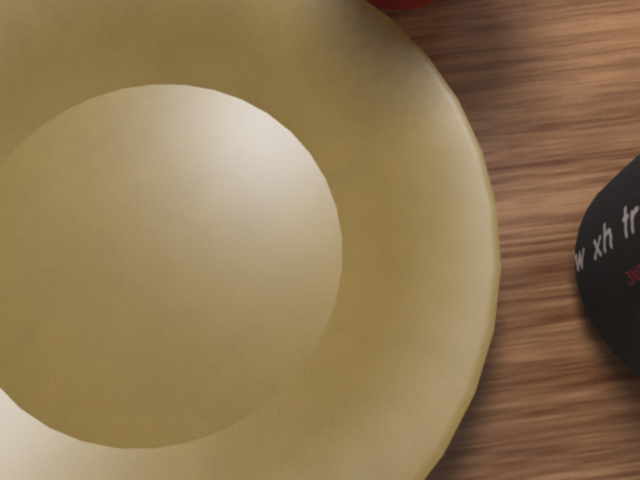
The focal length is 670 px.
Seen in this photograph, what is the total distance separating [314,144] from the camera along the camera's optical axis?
0.225m

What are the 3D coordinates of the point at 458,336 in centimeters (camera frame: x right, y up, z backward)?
(3.9, -2.7, -19.0)

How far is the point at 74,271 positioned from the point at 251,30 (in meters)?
0.100

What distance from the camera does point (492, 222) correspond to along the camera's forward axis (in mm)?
197

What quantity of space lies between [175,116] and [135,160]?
0.068 feet

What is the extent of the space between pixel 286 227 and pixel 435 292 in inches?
2.08

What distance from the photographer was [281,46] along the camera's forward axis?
22.8 cm

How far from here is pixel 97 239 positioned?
0.707 feet

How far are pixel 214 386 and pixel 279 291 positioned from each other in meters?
0.035

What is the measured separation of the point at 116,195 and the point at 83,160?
1.8 cm

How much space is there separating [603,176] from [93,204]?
6.75 inches

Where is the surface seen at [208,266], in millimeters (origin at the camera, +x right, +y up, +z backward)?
(-36, -8, -213)

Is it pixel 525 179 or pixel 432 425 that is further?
pixel 525 179

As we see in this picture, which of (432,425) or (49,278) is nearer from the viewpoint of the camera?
(432,425)

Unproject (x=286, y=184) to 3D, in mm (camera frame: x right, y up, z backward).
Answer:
(-11, 18, -222)

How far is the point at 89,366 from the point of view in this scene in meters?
0.203

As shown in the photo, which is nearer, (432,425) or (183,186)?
(432,425)

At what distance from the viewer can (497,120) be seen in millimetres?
234

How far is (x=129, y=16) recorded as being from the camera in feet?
0.757

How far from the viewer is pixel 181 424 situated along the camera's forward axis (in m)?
0.198

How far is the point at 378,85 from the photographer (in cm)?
21.9
